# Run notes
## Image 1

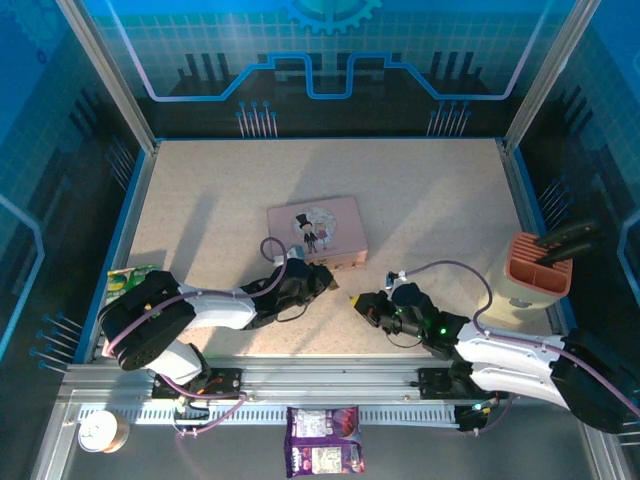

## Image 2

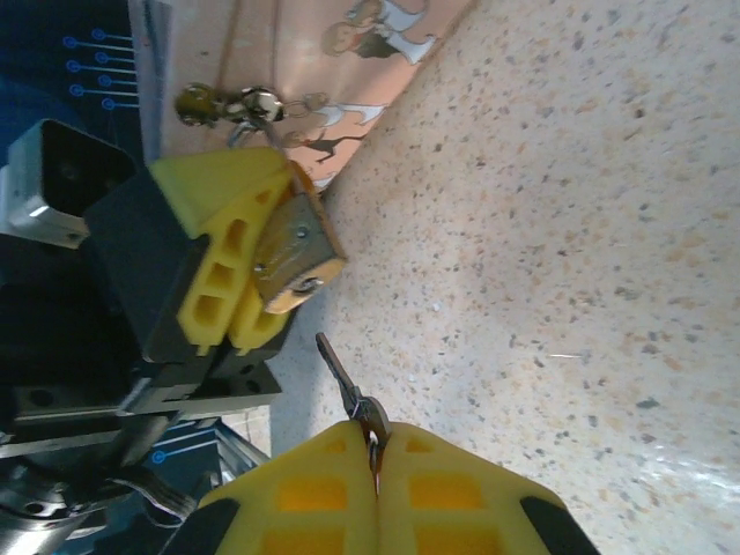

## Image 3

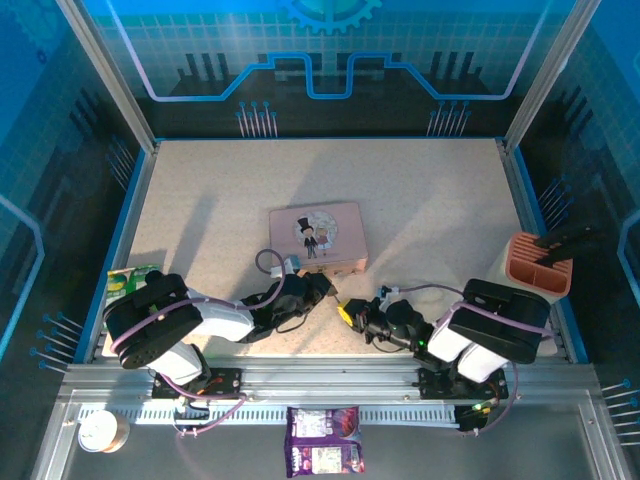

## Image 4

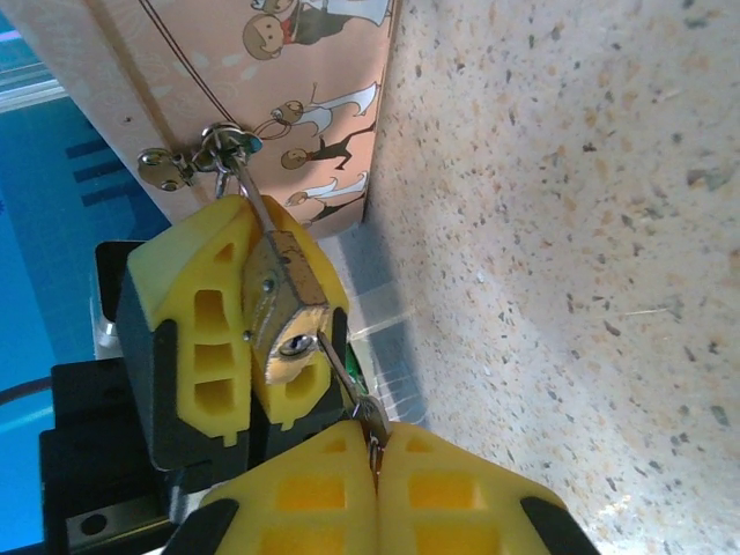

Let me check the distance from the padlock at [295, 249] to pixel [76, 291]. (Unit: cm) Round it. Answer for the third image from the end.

I'd say 8 centimeters.

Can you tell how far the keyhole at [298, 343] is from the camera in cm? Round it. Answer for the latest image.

Approximately 11 centimeters.

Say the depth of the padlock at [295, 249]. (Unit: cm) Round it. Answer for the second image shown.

I'd say 13 centimeters.

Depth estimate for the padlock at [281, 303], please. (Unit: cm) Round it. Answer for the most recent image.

Depth: 10 centimeters.

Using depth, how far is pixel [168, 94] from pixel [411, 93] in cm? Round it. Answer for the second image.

Approximately 9 centimeters.

